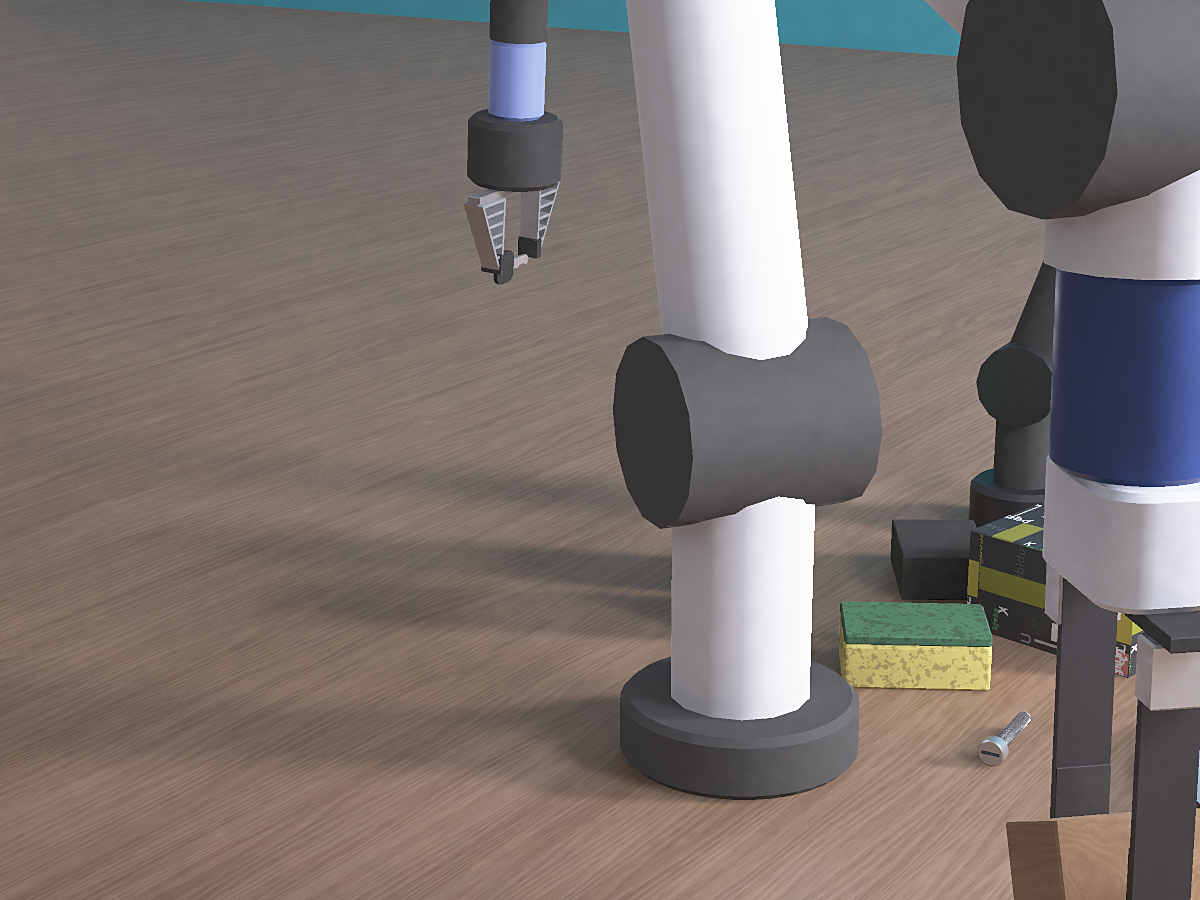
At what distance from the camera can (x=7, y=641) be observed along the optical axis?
133.1cm

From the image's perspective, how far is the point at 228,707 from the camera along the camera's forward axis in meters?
1.235

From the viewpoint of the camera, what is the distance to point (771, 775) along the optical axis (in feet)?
3.654

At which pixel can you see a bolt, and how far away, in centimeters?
(999, 743), 115.4 centimeters

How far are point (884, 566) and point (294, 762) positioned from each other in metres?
0.471

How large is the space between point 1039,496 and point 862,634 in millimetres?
297

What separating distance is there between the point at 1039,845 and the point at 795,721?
0.291 meters

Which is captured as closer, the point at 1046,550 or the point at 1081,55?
the point at 1081,55

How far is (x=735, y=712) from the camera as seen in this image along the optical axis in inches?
44.56

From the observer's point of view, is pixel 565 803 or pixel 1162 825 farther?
pixel 565 803

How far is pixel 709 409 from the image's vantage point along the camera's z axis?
1.063 m

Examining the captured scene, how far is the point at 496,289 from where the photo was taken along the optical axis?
226.6cm

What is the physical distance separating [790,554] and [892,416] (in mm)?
711

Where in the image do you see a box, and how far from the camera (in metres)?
(931, 558), 1.388 metres

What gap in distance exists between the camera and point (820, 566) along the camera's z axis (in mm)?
1457

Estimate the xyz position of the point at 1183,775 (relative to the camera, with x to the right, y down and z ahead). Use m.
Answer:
(0.218, 0.122, 0.804)

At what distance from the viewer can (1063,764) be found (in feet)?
2.915

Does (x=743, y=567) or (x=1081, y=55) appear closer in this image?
(x=1081, y=55)

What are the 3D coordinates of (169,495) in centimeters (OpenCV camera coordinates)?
(-32.2, 3.4, 160.6)
